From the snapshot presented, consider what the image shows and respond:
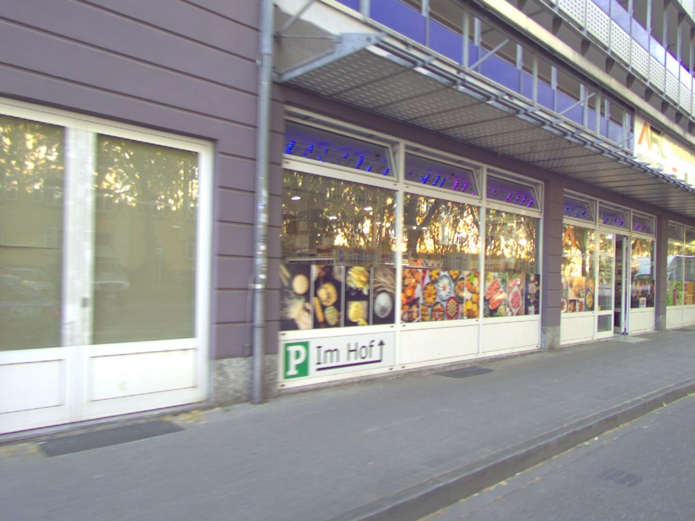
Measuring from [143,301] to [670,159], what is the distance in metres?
10.0

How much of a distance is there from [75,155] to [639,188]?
1110cm

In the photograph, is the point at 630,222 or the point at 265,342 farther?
the point at 630,222

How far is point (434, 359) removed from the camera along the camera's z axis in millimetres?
7448

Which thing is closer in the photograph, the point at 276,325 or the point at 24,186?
the point at 24,186

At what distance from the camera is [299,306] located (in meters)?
5.84

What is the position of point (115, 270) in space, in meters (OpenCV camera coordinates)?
(-1.98, 0.09, 4.51)

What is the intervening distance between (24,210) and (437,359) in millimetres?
5378

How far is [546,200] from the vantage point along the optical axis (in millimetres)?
9684

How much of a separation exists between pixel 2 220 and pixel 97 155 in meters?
0.89

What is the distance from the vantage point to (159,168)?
4.78 metres

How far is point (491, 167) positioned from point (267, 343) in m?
5.23

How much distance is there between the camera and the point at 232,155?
5.08 metres

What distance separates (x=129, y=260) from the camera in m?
4.61

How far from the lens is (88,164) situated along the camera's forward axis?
14.2 feet

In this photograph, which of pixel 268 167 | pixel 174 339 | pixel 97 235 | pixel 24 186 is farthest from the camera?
pixel 268 167

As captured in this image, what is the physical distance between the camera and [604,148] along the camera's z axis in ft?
34.2

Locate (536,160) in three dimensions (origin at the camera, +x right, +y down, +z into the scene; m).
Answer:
(3.20, -1.63, 9.03)

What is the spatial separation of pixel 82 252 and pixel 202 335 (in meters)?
1.29

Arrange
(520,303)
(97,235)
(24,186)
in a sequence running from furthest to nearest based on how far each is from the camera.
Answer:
(520,303) > (97,235) > (24,186)

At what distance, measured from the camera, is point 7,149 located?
13.0 feet

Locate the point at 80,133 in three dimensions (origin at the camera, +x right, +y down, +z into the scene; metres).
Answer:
(-2.15, -0.99, 4.30)

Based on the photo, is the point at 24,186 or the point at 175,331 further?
the point at 175,331
